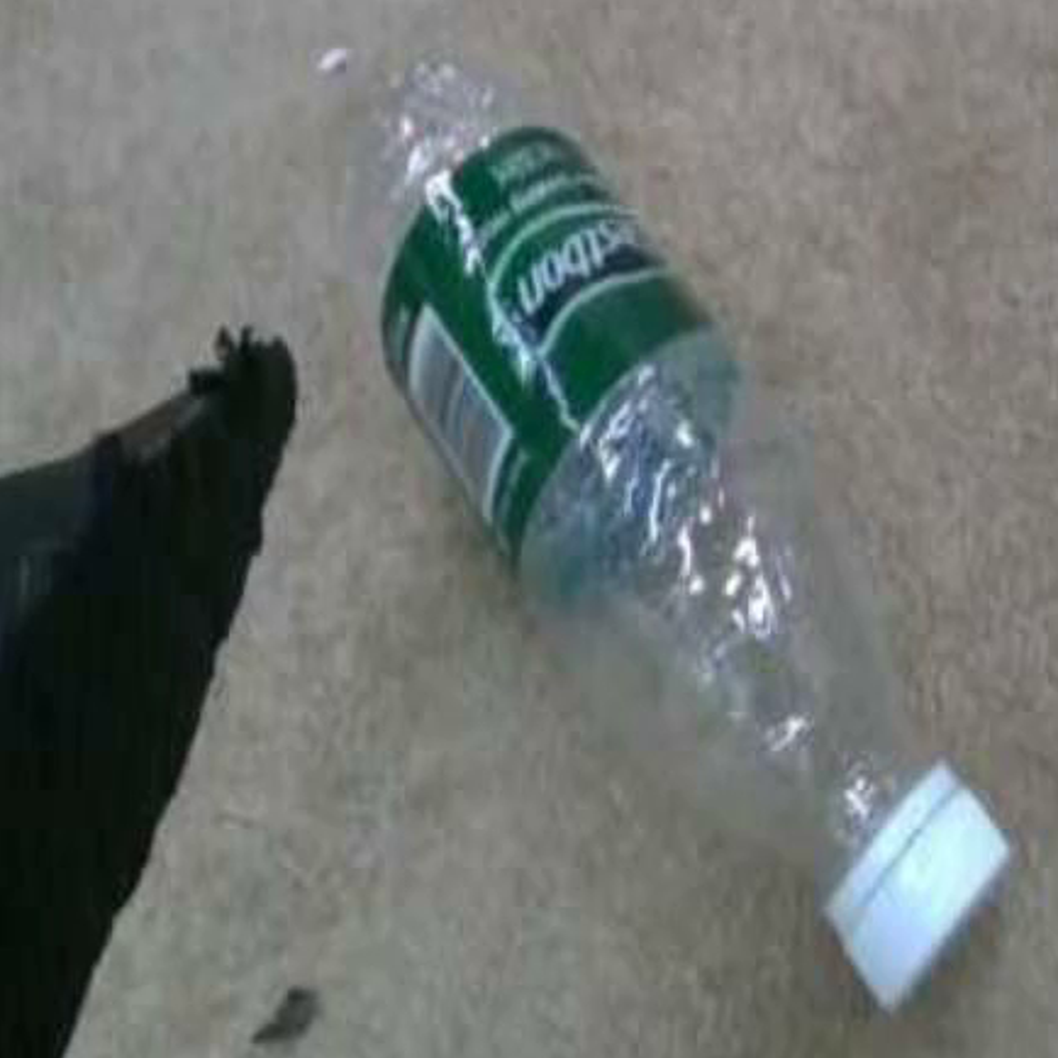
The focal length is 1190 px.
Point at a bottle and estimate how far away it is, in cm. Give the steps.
Pixel: (588, 408)
Edge pixels: (531, 604), (800, 446)
Size in pixels = √((800 - 531)² + (604 - 446)²) = 312 px
True size ≈ 5.9 cm
Depth = focal length · true size / size in pixels = 1190 · 5.9 / 312 = 22.5 cm
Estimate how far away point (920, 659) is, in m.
0.263
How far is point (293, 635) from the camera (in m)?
0.271
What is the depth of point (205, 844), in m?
0.247
